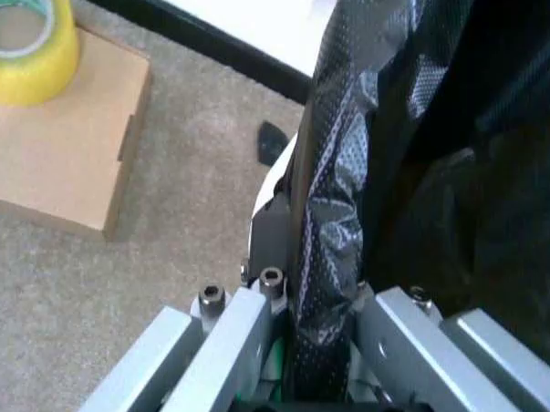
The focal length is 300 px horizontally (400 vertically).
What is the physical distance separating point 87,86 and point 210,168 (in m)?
0.180

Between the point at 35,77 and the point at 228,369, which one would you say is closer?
the point at 228,369

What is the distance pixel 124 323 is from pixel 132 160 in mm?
164

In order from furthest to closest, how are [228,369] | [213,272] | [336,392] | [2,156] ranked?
[213,272], [2,156], [336,392], [228,369]

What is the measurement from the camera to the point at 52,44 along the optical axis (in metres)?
0.312

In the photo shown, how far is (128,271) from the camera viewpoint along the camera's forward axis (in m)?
0.379

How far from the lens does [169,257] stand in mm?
406

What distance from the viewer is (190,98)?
472mm

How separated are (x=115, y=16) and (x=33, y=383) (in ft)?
1.284

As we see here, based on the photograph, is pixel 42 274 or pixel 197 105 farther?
pixel 197 105

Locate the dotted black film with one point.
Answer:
(329, 258)

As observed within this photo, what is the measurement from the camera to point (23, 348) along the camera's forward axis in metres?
0.312

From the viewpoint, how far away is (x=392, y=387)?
0.258 feet

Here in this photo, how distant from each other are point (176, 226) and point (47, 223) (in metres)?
0.150

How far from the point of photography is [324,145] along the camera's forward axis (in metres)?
0.081

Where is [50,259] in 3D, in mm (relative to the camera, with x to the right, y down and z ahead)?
(-268, 48, 343)

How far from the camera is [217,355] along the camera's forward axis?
6.8 cm

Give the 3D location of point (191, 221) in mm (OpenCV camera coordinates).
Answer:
(-122, 17, 430)
